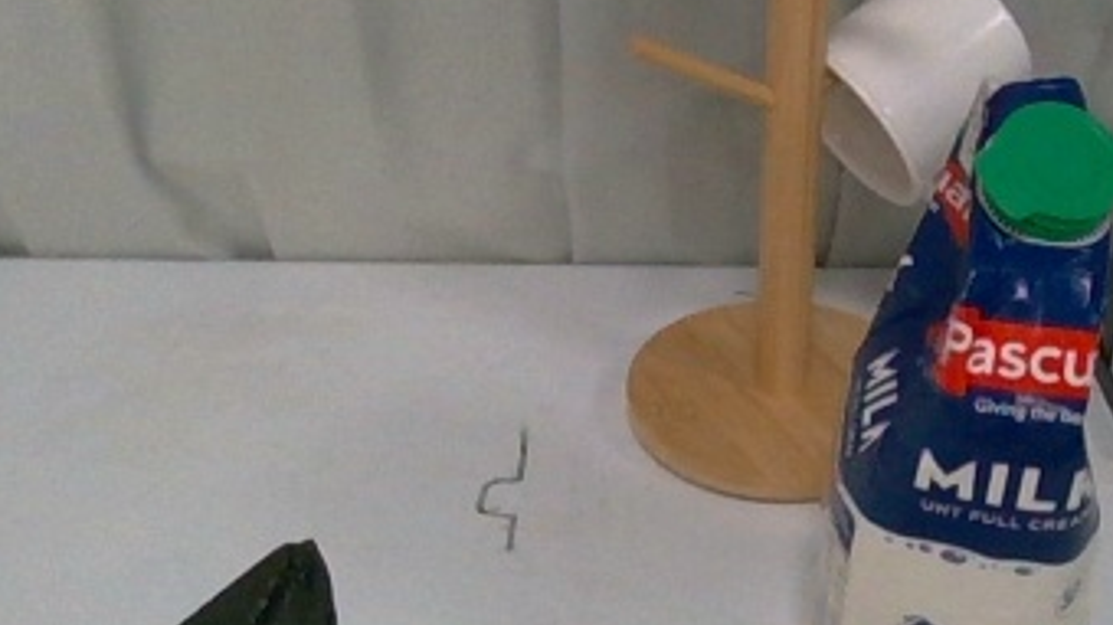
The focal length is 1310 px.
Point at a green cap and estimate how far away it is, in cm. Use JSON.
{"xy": [1055, 165], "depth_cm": 28.6}
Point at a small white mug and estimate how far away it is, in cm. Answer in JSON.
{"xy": [914, 50], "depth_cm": 46.8}
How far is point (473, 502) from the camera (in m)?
0.492
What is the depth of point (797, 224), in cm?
48.7
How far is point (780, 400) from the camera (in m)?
0.526
